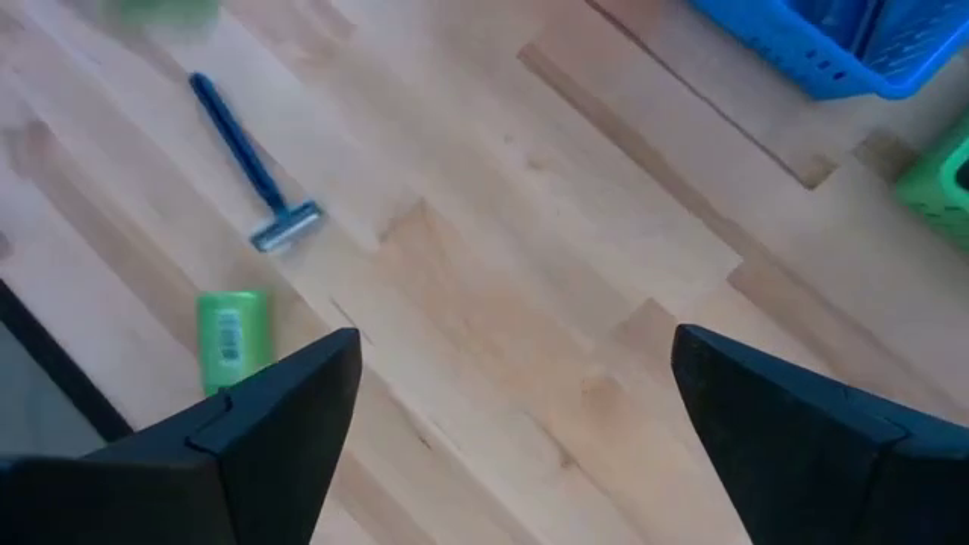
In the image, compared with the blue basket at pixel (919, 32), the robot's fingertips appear lower.
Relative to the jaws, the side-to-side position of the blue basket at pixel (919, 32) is 16.6 centimetres to the right.
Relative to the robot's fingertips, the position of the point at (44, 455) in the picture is lower.
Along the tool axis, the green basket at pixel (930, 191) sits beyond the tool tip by 9.6 centimetres.
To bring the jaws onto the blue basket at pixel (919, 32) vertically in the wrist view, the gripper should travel 7.8 centimetres up.
